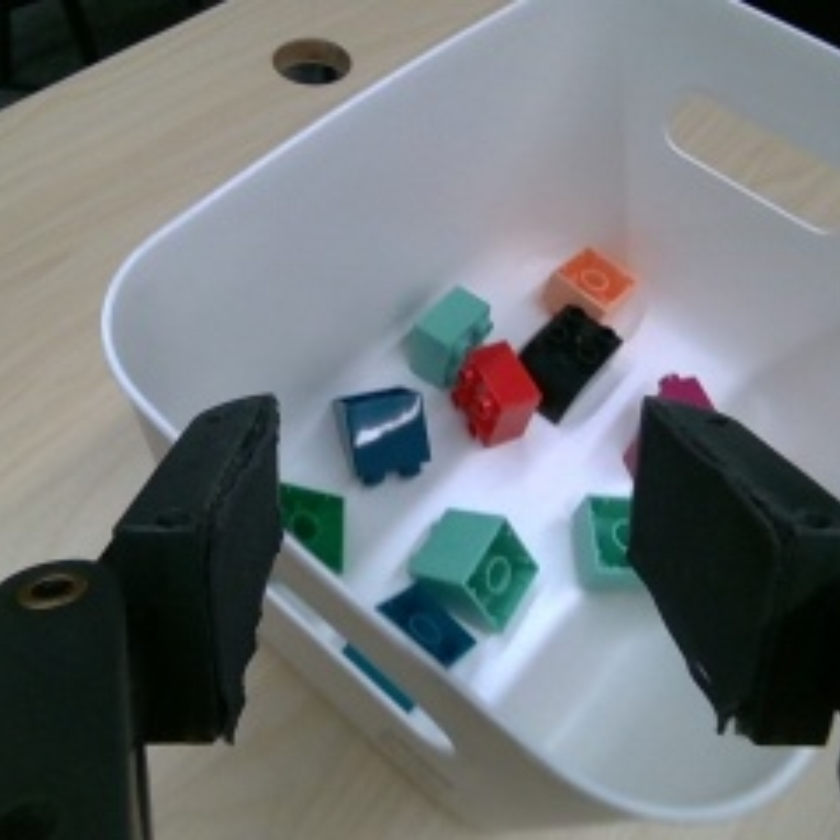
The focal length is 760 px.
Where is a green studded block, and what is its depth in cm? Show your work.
Pixel: (474, 565)
Endpoints: (431, 530), (523, 594)
Span in pixels = sqrt((523 - 431)**2 + (594 - 530)**2) = 112 px
Actual span ~ 4.2 cm
Depth = focal length * actual span / span in pixels = 760 * 4.2 / 112 = 28.5 cm
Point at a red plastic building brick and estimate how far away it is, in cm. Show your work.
Pixel: (495, 393)
Endpoints: (469, 357), (520, 433)
Span in pixels = sqrt((520 - 469)**2 + (433 - 357)**2) = 92 px
Actual span ~ 3.9 cm
Depth = focal length * actual span / span in pixels = 760 * 3.9 / 92 = 32.2 cm
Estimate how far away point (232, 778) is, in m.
0.258
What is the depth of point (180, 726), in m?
0.080
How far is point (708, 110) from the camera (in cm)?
48.5
